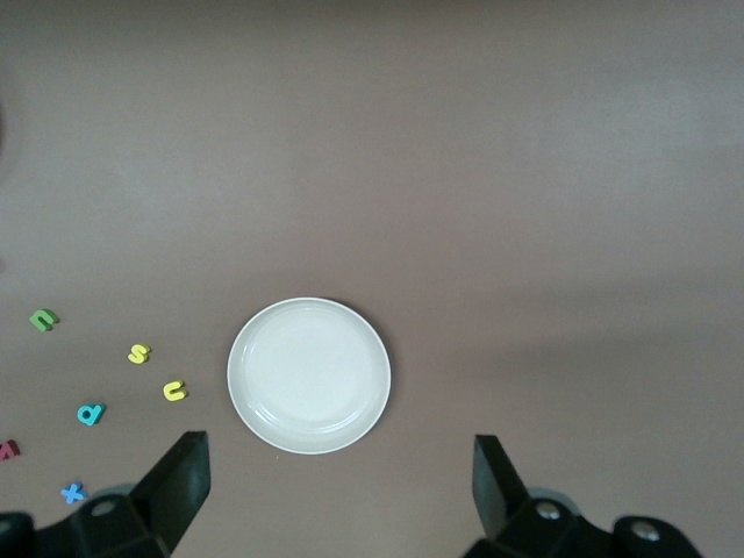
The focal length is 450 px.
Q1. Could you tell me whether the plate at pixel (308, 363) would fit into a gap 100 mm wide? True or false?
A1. False

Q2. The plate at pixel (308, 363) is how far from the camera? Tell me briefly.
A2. Relative to the camera, the plate at pixel (308, 363) sits at a depth of 0.560 m.

